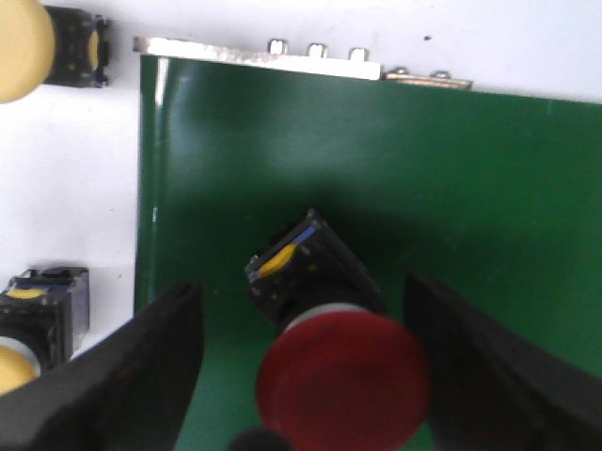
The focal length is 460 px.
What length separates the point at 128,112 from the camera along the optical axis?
0.709 feet

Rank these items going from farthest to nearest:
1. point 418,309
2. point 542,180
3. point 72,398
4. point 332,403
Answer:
point 542,180 → point 418,309 → point 332,403 → point 72,398

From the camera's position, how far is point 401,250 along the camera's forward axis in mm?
173

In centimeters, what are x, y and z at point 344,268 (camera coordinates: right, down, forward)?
(1.3, 1.9, 13.5)

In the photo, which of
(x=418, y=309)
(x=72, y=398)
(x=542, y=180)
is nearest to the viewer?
(x=72, y=398)

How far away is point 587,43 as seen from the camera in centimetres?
23.1

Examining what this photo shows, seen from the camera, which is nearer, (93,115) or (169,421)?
(169,421)

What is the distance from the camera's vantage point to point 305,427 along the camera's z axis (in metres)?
0.098

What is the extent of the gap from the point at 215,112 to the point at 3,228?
14.3 centimetres

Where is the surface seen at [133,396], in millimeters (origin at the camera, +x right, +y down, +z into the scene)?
(-29, 33, 81)

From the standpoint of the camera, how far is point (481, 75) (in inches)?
8.99

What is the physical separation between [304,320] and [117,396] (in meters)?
0.045

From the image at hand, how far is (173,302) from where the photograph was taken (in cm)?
10.6

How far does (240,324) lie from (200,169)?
0.061 metres

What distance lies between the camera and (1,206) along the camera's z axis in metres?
0.221

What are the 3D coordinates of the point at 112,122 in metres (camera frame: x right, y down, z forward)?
(-0.088, -0.038, 0.217)

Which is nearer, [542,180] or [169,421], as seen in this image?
[169,421]

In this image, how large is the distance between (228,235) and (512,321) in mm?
119

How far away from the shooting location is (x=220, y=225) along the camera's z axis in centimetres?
16.4

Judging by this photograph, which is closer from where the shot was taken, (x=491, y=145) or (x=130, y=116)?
(x=491, y=145)

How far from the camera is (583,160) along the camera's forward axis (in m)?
0.171

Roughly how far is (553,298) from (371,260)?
77 millimetres
